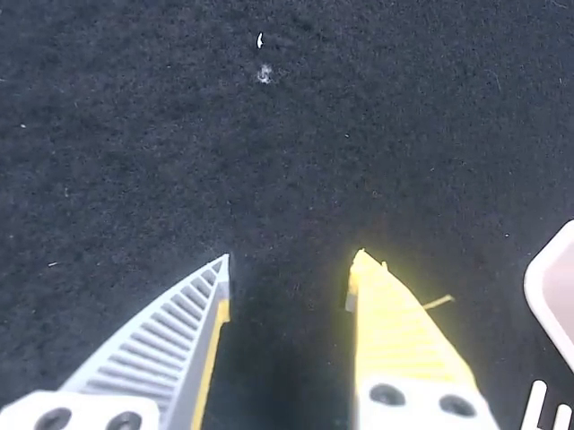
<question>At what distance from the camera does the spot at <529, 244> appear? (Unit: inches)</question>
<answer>~8.3 in</answer>
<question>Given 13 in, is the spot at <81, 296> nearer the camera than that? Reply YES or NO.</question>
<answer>YES</answer>
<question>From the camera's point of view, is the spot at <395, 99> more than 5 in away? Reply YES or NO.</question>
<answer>YES</answer>
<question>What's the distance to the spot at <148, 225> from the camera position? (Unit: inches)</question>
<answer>~6.1 in</answer>
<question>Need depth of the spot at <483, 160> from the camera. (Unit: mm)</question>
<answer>~214 mm</answer>
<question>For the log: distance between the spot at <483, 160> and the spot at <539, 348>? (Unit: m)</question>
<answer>~0.095 m</answer>
